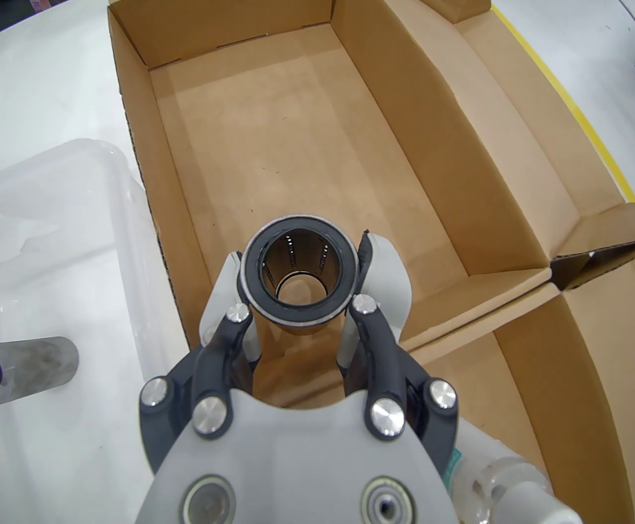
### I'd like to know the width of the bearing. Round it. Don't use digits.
Five centimetres

